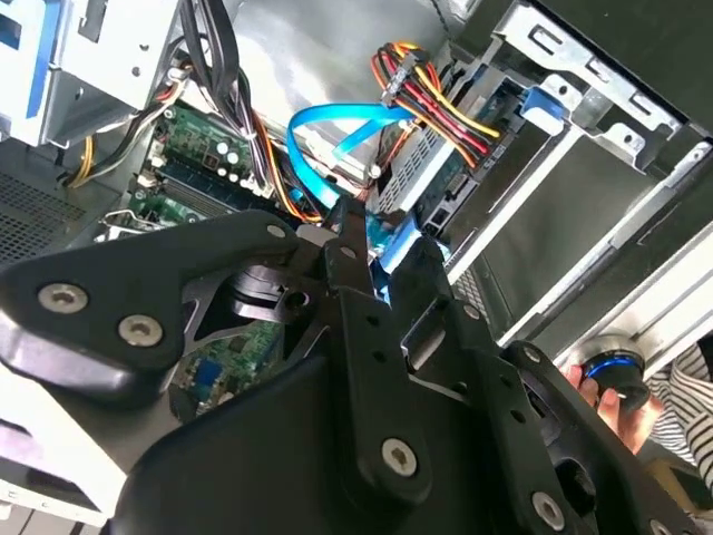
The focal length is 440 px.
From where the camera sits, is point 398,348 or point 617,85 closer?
point 398,348

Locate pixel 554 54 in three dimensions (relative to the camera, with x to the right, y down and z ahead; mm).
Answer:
(69, -73, 151)

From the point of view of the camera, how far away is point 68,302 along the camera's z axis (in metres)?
0.065

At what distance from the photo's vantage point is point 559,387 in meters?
0.108

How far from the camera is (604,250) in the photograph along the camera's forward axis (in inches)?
7.62

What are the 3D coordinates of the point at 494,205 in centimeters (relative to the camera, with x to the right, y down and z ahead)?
(6.3, -2.7, 20.0)

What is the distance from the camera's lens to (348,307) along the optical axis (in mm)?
91

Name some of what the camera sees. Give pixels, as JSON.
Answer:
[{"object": "wires", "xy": [435, 96]}]

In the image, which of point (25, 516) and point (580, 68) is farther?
point (25, 516)

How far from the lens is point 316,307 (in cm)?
10.5

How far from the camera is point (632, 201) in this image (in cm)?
19.3

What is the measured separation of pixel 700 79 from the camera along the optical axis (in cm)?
15.0

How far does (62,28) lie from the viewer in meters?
0.154

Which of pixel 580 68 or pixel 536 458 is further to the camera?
pixel 580 68

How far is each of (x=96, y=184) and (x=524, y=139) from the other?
32.1 centimetres

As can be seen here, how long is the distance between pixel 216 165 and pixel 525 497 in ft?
1.006

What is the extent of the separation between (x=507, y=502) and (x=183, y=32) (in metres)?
0.245
